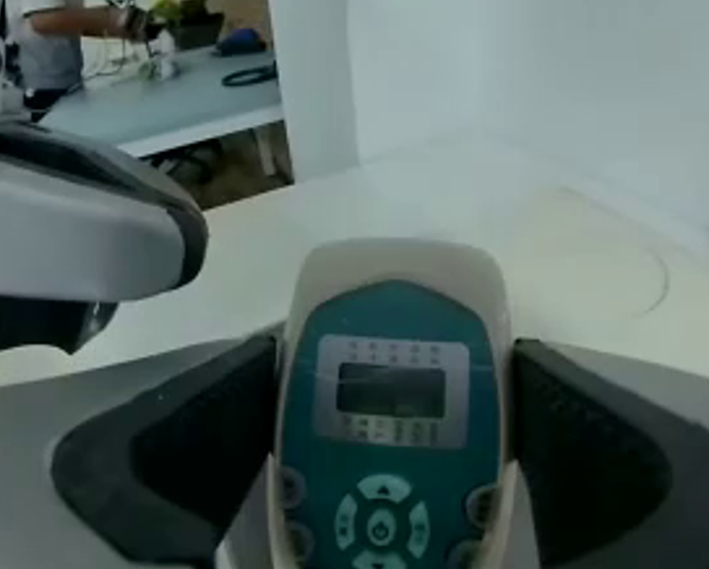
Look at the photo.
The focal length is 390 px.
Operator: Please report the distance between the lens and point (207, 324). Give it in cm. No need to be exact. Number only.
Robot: 32
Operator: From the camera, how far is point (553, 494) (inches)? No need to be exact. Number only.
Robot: 4
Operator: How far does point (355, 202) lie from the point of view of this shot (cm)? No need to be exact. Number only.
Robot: 42
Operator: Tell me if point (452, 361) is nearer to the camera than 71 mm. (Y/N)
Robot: N
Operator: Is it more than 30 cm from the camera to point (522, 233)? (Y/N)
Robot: N
